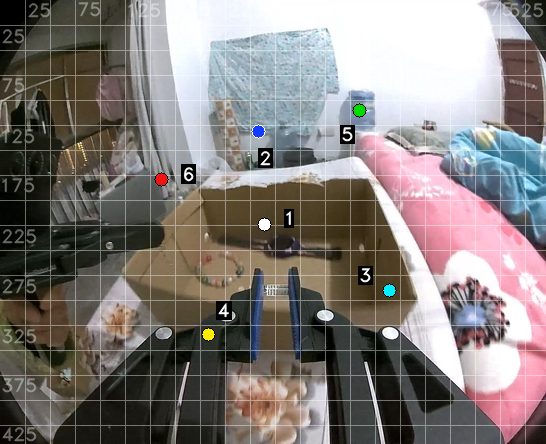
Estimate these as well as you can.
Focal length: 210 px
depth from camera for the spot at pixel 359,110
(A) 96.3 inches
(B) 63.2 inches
B
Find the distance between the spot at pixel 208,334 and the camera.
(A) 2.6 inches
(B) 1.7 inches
A
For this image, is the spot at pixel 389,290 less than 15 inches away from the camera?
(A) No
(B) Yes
B
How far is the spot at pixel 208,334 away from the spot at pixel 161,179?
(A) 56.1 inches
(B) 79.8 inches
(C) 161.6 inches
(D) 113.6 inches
B
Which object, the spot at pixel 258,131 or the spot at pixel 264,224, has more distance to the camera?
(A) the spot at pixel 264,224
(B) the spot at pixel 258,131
B
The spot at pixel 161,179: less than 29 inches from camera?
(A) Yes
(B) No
B
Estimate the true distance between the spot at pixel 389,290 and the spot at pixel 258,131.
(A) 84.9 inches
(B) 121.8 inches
A
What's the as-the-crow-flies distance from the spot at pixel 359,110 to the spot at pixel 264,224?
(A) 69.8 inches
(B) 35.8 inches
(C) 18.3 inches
A
